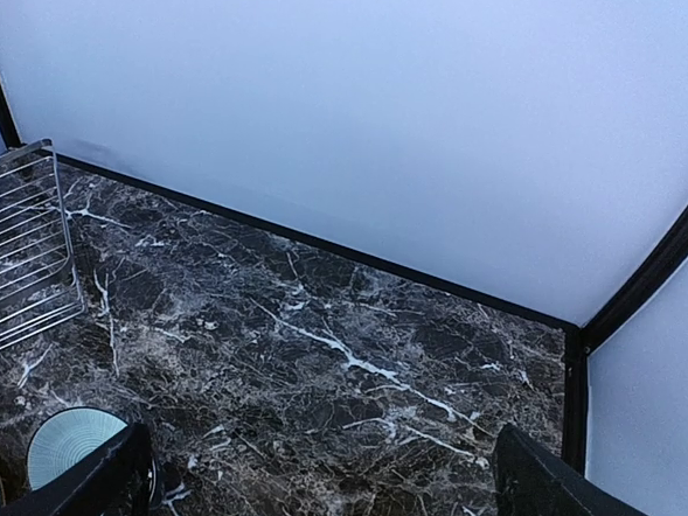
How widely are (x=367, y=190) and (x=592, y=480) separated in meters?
0.47

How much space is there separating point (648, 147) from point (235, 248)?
1.742ft

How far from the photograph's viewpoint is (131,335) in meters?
0.42

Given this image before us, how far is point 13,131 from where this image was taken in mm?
647

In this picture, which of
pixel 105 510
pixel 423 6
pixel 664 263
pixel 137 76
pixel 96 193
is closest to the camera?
pixel 105 510

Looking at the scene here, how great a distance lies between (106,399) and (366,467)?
0.29m

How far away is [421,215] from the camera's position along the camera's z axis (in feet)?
1.67

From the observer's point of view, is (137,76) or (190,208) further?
(190,208)

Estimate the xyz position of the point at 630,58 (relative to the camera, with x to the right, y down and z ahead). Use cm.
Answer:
(28.3, -19.1, 28.9)

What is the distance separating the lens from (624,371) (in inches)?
16.96

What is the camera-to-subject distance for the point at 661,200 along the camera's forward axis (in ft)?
1.21

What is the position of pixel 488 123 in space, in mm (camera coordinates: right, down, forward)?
(156, -143, 393)

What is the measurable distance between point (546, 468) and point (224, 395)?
381 millimetres

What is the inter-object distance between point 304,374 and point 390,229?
0.23 metres

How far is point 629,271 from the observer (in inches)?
17.74

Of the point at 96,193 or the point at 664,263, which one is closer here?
the point at 664,263

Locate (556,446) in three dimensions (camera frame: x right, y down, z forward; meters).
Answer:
(0.256, 0.225, 0.398)

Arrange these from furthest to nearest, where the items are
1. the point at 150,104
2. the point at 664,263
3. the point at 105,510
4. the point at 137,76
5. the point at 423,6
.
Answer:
the point at 150,104, the point at 137,76, the point at 664,263, the point at 423,6, the point at 105,510

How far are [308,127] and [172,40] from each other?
217 mm

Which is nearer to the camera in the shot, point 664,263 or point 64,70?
point 664,263

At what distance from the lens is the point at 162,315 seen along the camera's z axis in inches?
17.58

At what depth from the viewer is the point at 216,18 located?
0.39 metres

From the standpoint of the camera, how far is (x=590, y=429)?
433 mm
